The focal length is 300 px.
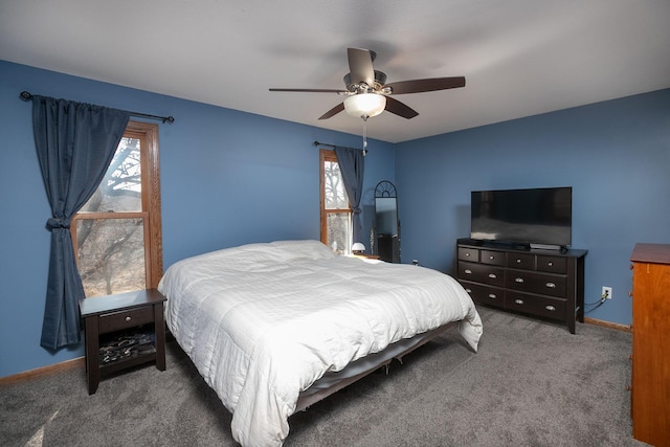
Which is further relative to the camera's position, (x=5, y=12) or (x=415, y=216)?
(x=415, y=216)

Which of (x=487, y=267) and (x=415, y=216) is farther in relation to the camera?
(x=415, y=216)

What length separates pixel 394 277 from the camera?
2471mm

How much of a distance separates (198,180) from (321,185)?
5.43 ft

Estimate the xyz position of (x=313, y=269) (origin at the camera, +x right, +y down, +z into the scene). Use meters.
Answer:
(-0.21, 0.45, 2.95)

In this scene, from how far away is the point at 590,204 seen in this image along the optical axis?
3408 mm

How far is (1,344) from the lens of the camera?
230 centimetres

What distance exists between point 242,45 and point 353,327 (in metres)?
2.02

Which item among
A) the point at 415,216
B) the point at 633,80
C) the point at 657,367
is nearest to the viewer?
the point at 657,367

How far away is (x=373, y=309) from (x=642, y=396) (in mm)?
1497

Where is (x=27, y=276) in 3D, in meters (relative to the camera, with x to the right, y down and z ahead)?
(-2.43, 0.42, 2.39)

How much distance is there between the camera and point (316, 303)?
6.27 feet

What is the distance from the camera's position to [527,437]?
1.71 metres

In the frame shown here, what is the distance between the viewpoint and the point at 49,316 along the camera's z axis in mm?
2416

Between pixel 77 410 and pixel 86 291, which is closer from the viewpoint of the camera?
pixel 77 410

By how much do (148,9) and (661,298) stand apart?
319 centimetres

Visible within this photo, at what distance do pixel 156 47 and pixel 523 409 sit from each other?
3474 millimetres

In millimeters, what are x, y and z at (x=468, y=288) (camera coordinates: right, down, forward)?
(1748, 850, 3965)

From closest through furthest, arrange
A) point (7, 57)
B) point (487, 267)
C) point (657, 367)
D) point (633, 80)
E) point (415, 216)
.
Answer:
1. point (657, 367)
2. point (7, 57)
3. point (633, 80)
4. point (487, 267)
5. point (415, 216)

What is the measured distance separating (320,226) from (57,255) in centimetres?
275

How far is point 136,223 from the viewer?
293 cm

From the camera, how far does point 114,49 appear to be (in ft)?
7.07

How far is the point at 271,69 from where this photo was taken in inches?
97.1
